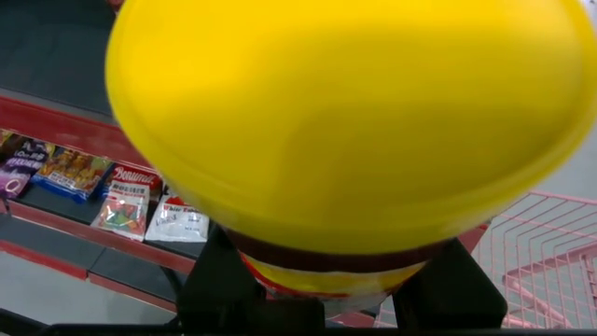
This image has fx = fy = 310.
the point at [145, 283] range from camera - 38.4 inches
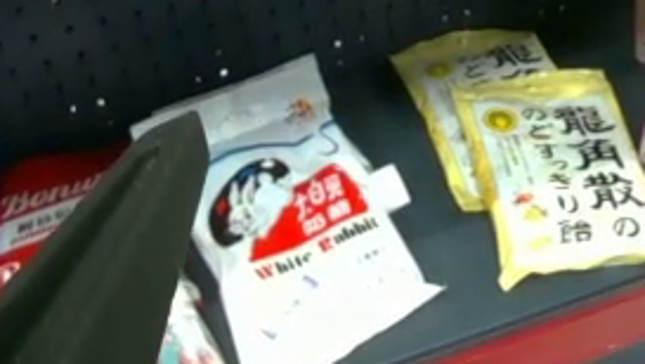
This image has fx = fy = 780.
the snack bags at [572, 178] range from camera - 21.3 inches
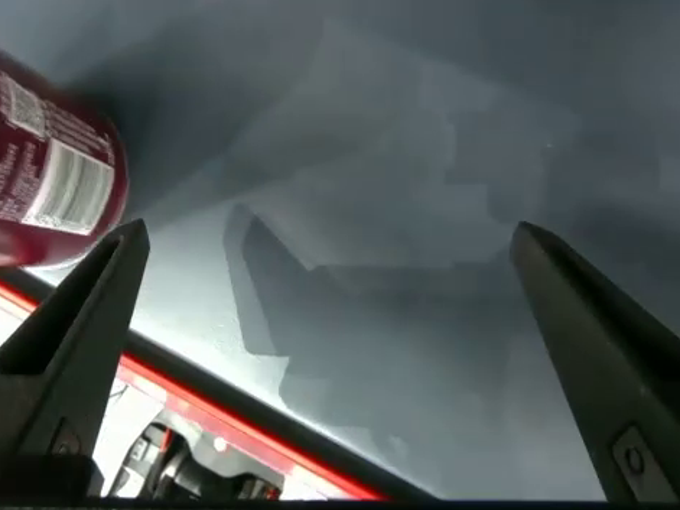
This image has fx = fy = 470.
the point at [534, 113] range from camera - 6.6 inches
